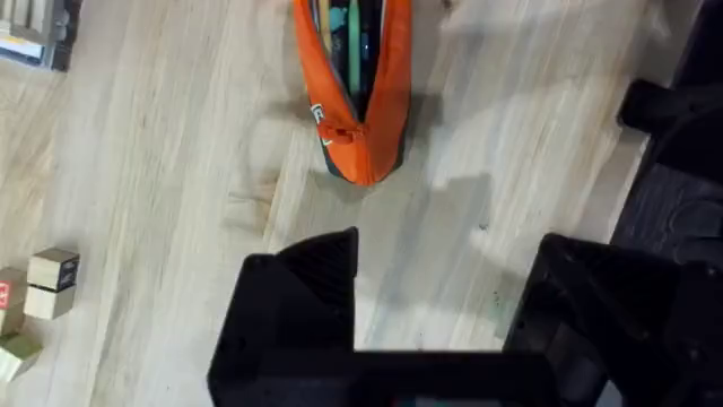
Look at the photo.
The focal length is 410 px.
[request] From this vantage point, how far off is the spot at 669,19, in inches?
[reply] 16.0
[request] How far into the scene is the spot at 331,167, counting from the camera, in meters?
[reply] 0.420
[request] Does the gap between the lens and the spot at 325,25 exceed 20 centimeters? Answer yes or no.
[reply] yes
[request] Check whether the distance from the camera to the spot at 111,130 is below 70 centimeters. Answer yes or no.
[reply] yes
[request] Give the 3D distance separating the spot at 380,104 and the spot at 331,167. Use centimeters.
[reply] 10.0
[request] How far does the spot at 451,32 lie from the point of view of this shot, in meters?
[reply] 0.409
